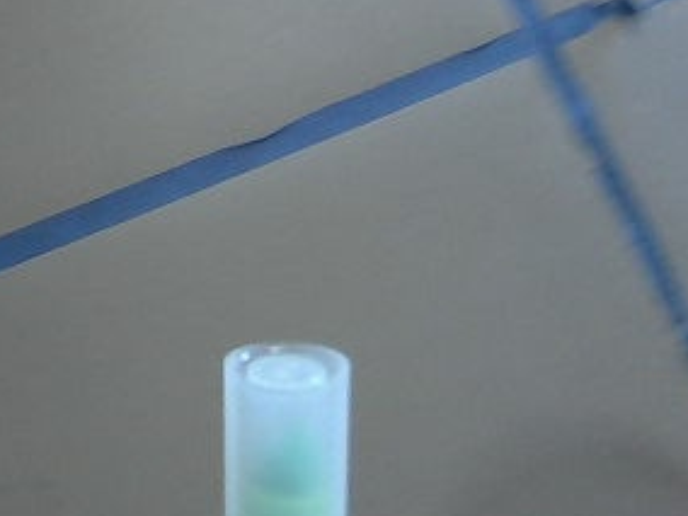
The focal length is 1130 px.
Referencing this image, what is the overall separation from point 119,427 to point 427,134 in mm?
138

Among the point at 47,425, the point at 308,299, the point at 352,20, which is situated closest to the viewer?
the point at 47,425

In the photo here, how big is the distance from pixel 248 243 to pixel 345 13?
88 mm

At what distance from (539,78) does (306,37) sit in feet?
0.265

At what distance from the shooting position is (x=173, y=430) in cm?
34.0

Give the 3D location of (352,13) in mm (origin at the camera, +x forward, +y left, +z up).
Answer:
(381, -3, 83)

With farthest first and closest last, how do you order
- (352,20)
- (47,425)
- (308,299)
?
1. (352,20)
2. (308,299)
3. (47,425)

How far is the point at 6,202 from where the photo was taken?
343 millimetres

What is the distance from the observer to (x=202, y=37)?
0.368 meters

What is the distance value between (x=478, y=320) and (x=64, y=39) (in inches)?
6.35

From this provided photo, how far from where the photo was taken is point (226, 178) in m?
0.360

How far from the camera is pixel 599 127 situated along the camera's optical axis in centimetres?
39.2

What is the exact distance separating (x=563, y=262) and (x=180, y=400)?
132 mm

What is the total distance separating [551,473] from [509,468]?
1.3cm

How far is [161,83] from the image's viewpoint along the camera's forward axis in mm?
362

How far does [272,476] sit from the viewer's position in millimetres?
147

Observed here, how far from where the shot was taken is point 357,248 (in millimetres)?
364

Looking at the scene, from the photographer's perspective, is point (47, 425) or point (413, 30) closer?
point (47, 425)

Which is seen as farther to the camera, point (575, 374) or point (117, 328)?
point (575, 374)

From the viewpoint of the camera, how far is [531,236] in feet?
1.240

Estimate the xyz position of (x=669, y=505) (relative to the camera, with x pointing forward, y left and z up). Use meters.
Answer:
(0.368, -0.099, -0.075)

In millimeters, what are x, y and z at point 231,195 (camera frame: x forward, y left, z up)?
(359, 36, 20)

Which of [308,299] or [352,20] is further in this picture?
[352,20]
